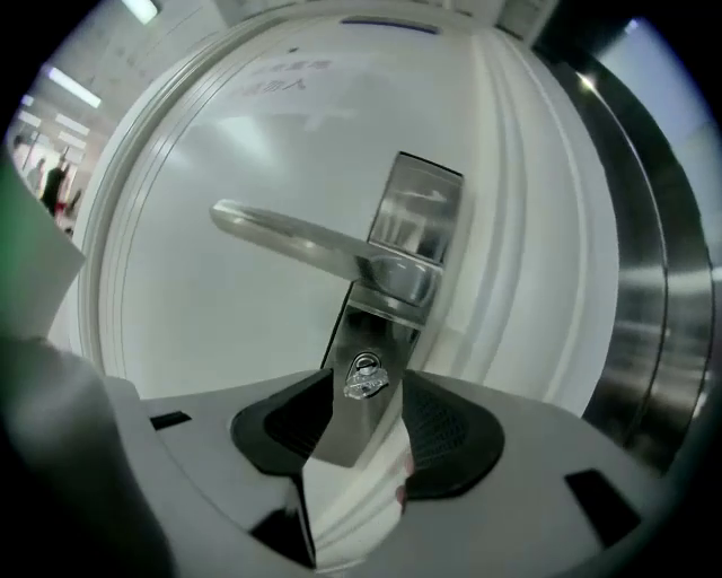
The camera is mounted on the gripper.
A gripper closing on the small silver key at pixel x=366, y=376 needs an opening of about 0.036 m.
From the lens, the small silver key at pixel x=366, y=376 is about 0.128 m away.
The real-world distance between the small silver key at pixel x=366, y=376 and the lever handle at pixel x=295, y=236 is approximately 0.115 m.
